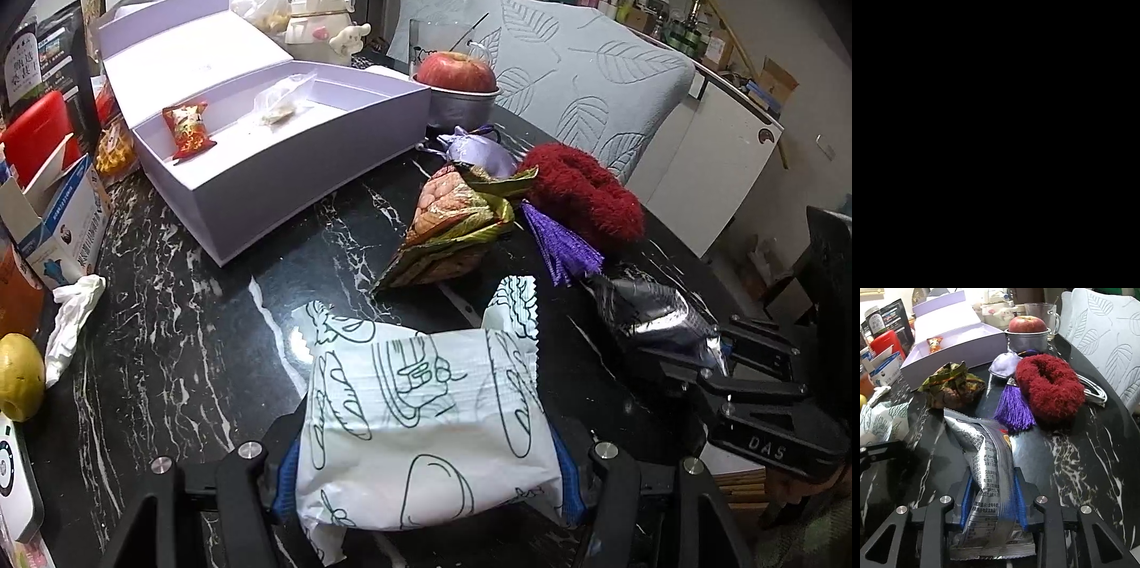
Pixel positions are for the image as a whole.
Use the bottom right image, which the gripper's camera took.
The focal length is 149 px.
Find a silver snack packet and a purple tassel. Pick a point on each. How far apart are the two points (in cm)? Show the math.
Silver snack packet: at (982, 450), depth ≈ 10.6 cm
Purple tassel: at (1015, 409), depth ≈ 17.4 cm
Offset across the image ≈ 5.3 cm
Depth offset = 17.4 - 10.6 = 6.8 cm
Total distance = √(offset across the image² + depth offset²) = √(5.3² + 6.8²) = 8.6 cm
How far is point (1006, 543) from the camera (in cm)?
8.9
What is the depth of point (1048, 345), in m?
0.313
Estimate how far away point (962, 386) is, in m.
0.176
